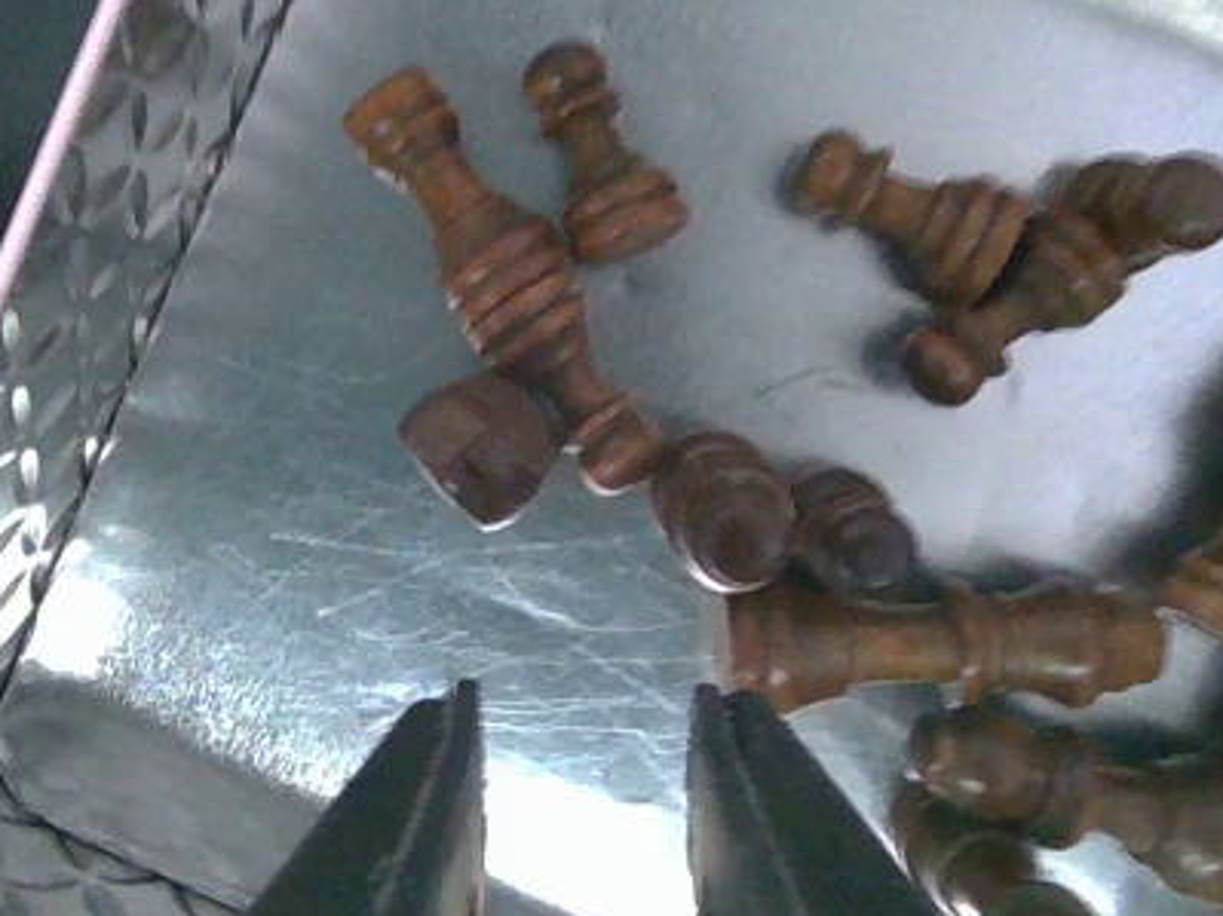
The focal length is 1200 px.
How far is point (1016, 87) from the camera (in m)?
0.158
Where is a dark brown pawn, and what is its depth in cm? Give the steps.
Position in the image: (629, 206)
Edges: (542, 54), (640, 249)
Span in pixels = sqrt((640 - 542)**2 + (249 - 54)**2) = 218 px
Actual span ~ 2.8 cm
Depth = focal length * actual span / span in pixels = 1200 * 2.8 / 218 = 15.4 cm
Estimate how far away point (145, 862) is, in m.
0.161
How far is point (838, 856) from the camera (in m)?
0.065
